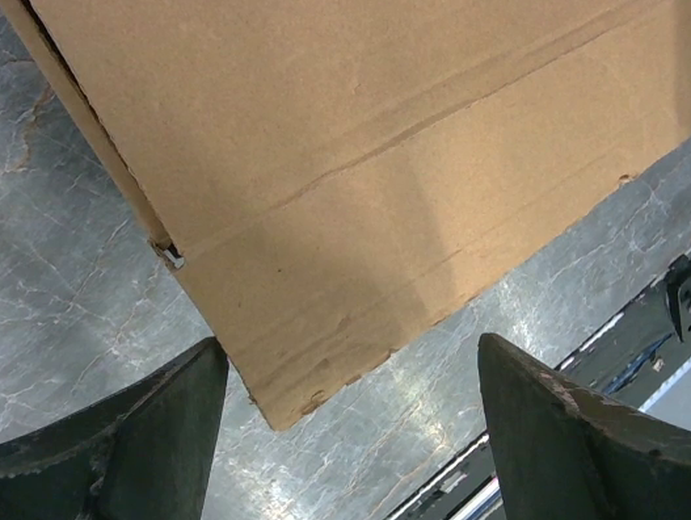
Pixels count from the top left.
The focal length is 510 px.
Guess how far the surface at (496, 30) is from the lens. [mm]
142
Report the depth value at the surface at (260, 192). [mm]
123
Give the 3D distance separating the surface at (661, 227) and the surface at (260, 192). [mm]
362
